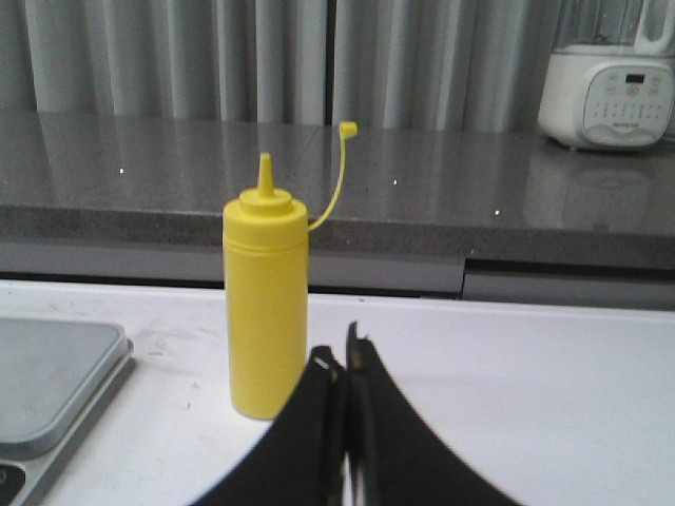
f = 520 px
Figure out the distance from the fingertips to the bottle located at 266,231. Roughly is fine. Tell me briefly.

Around 25 cm to the bottle located at 266,231.

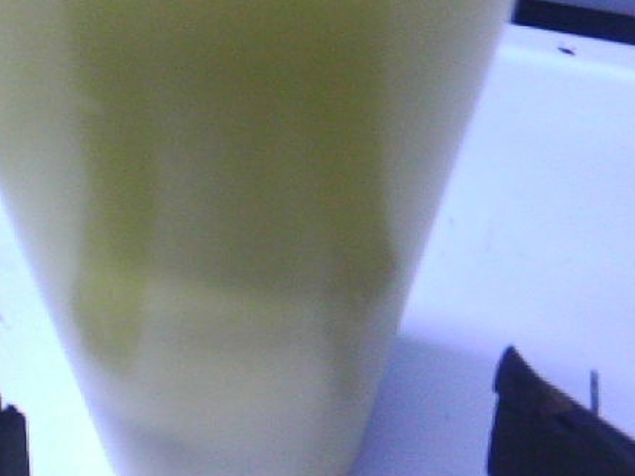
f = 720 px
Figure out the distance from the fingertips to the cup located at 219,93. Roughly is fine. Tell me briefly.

Around 7 cm to the cup located at 219,93.

